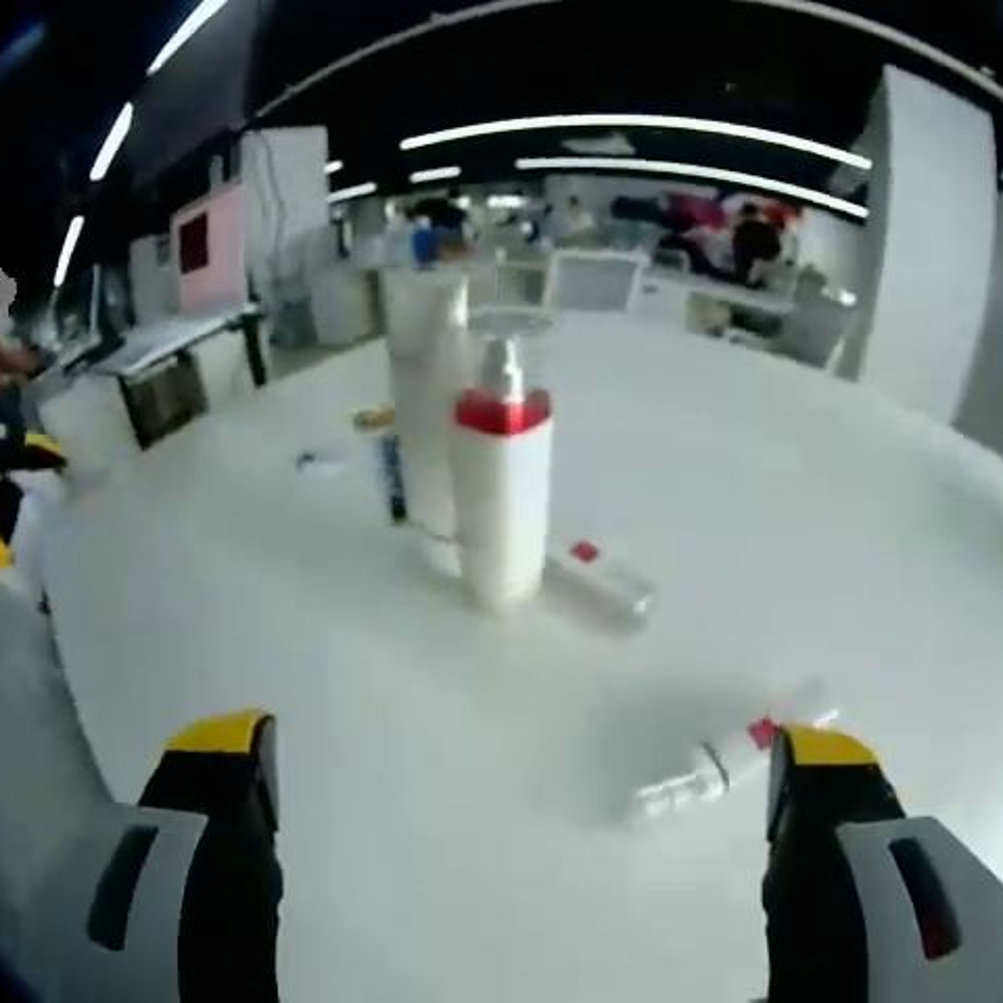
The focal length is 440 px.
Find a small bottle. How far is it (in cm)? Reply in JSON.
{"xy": [502, 412], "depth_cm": 18.9}
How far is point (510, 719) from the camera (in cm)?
20.7
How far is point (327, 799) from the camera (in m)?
0.164
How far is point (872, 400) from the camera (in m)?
0.684
